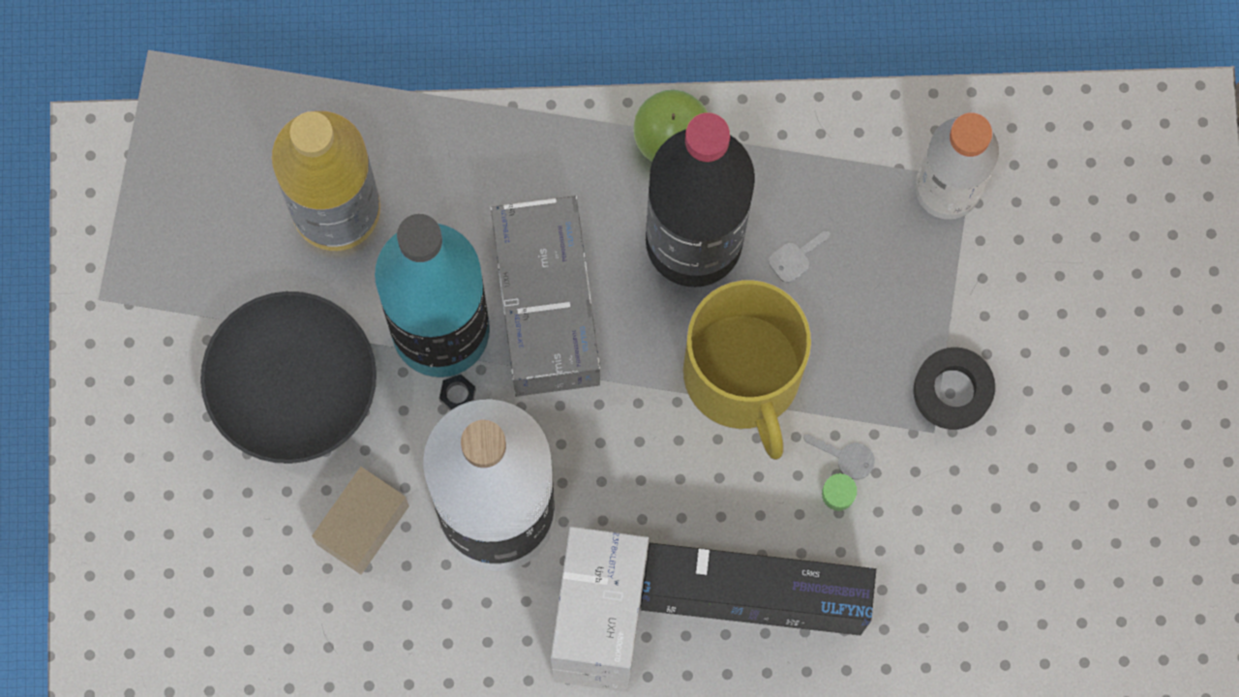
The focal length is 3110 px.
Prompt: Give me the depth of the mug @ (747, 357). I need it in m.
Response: 2.39

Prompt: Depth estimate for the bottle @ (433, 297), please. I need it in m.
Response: 2.18

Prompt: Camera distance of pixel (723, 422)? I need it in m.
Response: 2.37

